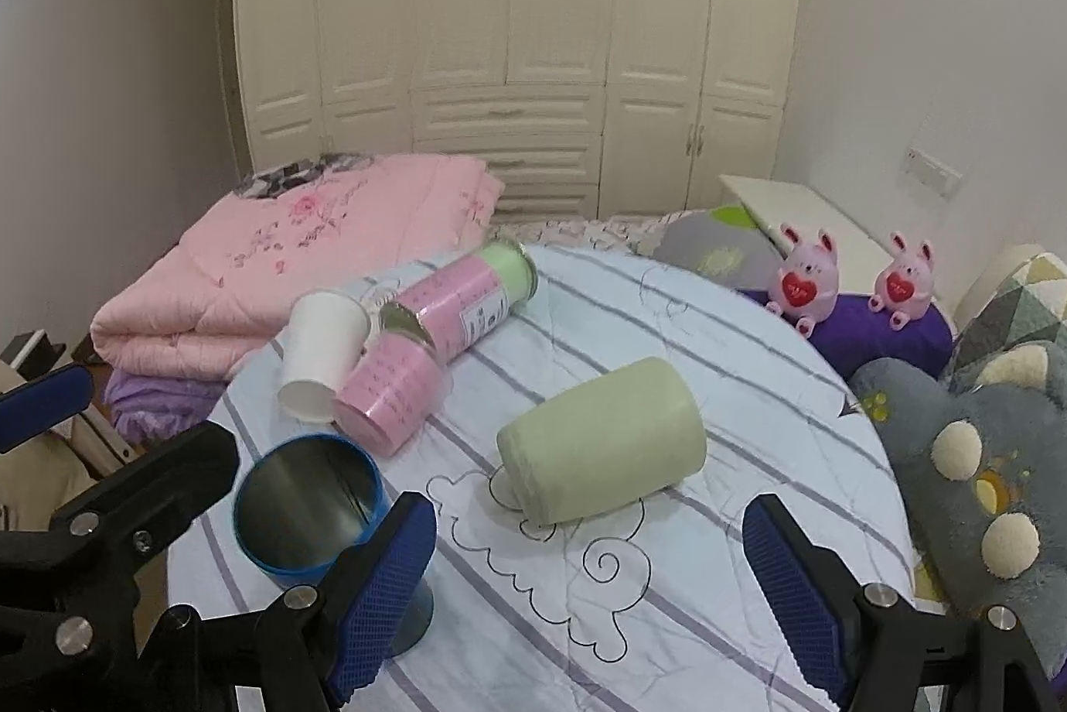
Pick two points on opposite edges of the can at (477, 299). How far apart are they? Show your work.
Real size ≈ 6.3 cm
Endpoints: (451, 263), (496, 325)
Size in pixels = √((496 − 451)² + (325 − 263)²) = 77 px
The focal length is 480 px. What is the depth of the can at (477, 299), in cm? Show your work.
Distance from the camera = focal length × real size / size in pixels = 480 × 6.3 / 77 = 39.3 cm
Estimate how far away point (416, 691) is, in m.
0.188
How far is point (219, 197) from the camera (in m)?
2.541
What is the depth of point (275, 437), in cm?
30.4
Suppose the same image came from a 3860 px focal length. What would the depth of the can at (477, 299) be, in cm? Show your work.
Distance from the camera = focal length × real size / size in pixels = 3860 × 6.3 / 77 = 315.8 cm
